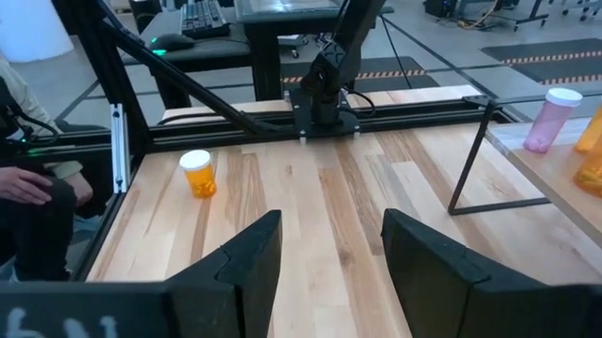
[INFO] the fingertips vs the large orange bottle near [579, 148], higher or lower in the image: lower
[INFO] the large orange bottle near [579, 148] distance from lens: 31.0 cm
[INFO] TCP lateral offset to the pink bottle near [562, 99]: right by 22.7 cm
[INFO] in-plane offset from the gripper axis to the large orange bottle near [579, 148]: right by 27.2 cm, then down by 3.2 cm
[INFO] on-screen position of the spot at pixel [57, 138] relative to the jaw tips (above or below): above
